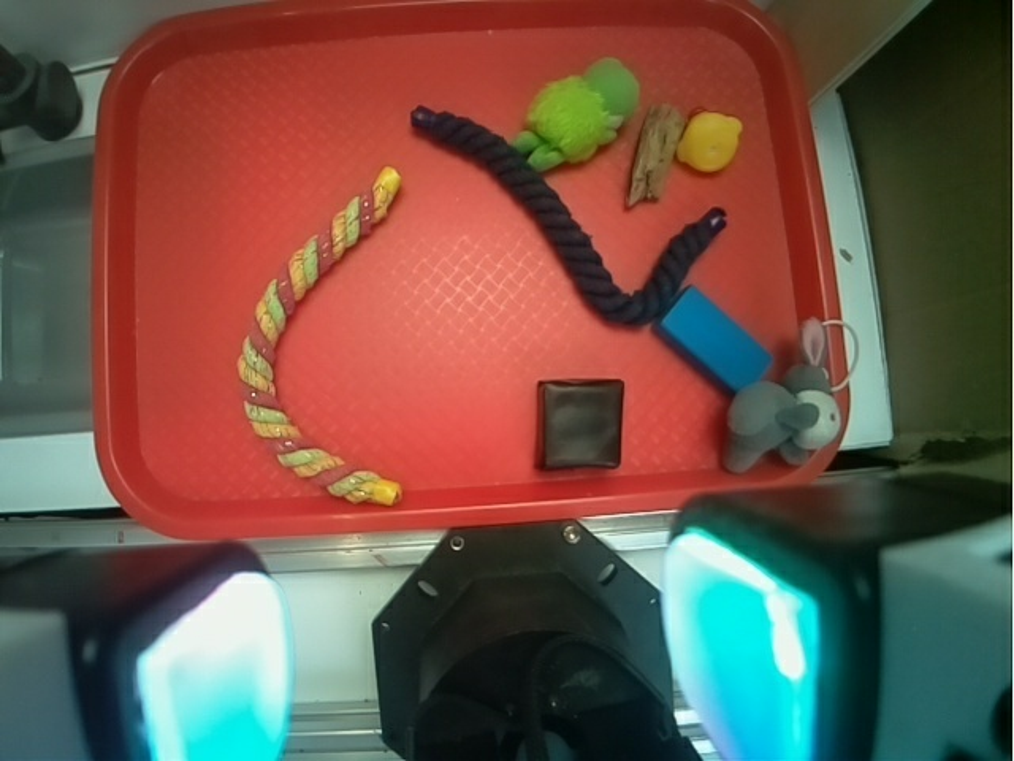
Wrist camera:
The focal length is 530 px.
The green animal at (579, 111) is how far from the camera, in centimeters? Tell me briefly.
Answer:
It's about 27.2 centimetres away.
For my lab report, what is the width of the yellow ball, in centimeters? Tell me briefly.
Answer:
My estimate is 2.9 centimetres.
In this image, is the black box narrower than 10 centimetres? Answer yes or no.
Answer:
Yes
how far apart the green animal at (579, 111) and the red tray at (159, 192)
In centimeters, please. Tell me briefly.
Answer:
My estimate is 23.9 centimetres.
dist the yellow ball at (709, 141) to the blue block at (712, 338), in centimeters? Tell me briefly.
Answer:
Roughly 10.7 centimetres in a straight line.
